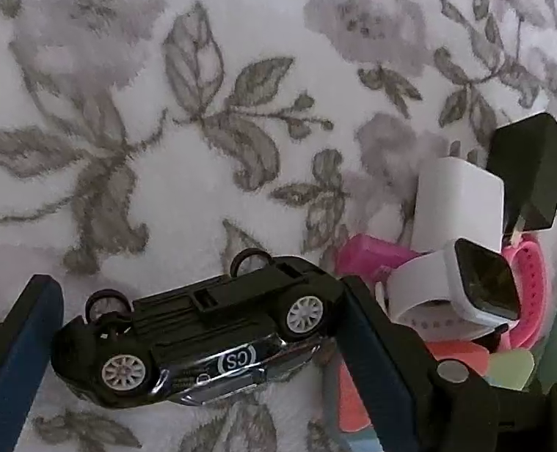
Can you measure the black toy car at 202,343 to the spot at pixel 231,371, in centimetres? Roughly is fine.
approximately 1 centimetre

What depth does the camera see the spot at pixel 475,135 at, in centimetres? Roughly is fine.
approximately 23 centimetres

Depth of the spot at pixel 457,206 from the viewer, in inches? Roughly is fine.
approximately 7 inches

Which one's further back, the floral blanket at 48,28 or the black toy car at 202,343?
the floral blanket

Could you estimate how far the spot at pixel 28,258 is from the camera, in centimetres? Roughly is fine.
approximately 14 centimetres

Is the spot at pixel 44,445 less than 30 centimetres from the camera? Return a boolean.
true

